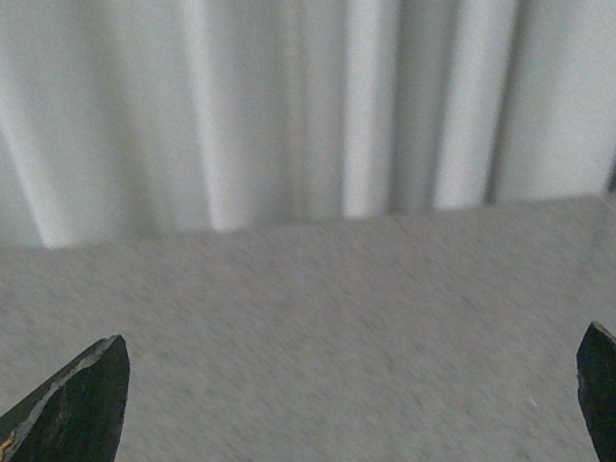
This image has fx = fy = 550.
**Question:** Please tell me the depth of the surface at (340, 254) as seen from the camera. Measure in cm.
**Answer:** About 44.8 cm

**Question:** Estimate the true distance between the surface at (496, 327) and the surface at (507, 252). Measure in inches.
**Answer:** About 3.7 in

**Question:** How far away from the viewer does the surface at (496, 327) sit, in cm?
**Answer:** About 36.8 cm

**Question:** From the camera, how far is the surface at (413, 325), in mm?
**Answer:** About 374 mm

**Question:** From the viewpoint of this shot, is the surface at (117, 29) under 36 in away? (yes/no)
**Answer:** Yes

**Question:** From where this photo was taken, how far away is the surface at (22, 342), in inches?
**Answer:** About 14.4 in

